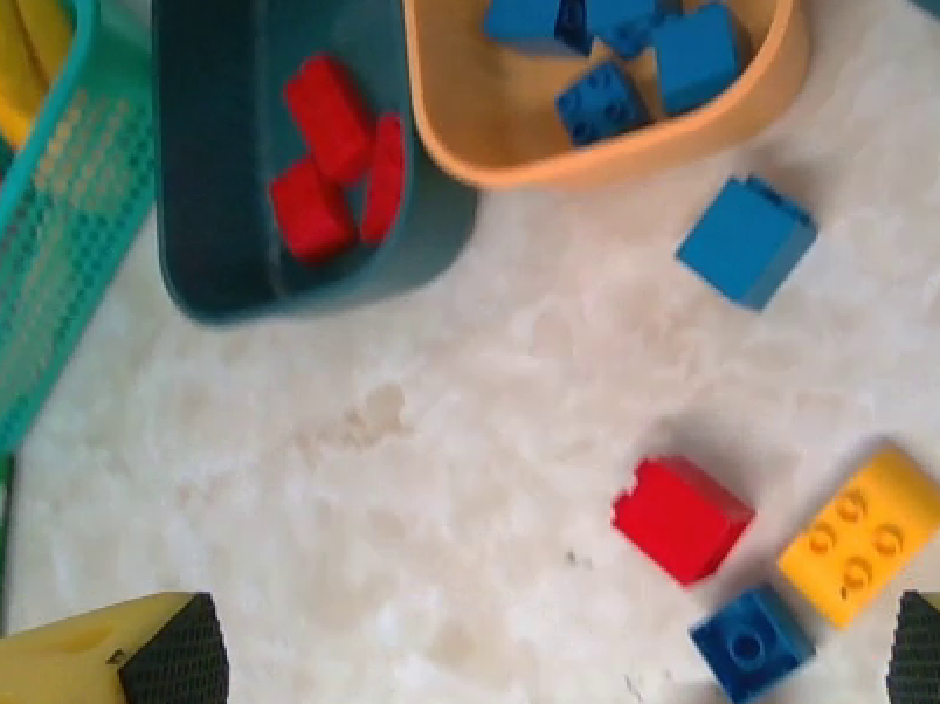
Which way should the small blue lego near <749, 239> slide to get closer to the centre of the photo, right or left?
Answer: left
If every pixel's y were replaced by height minus y, which side would the small blue lego near <749, 239> land on, right or left?
Answer: right
